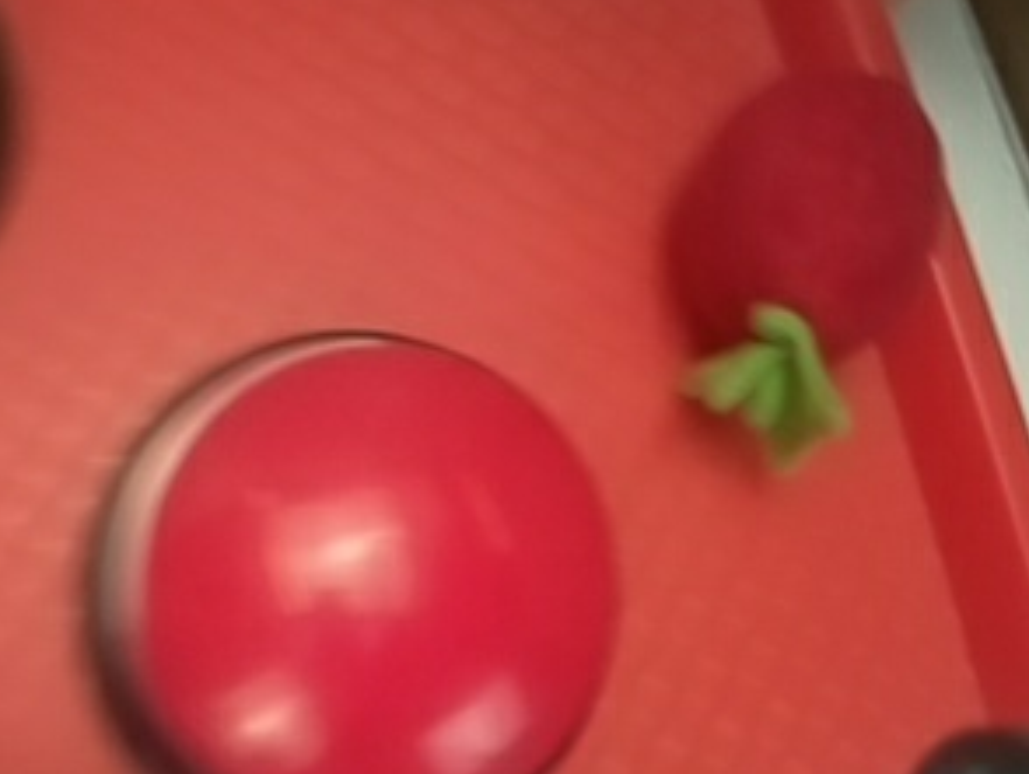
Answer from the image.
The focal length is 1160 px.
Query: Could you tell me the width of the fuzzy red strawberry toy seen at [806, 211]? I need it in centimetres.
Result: 4.4 cm.
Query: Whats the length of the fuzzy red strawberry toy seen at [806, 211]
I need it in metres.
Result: 0.065 m.
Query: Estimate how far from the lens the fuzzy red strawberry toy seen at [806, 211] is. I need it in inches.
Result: 7.5 in.
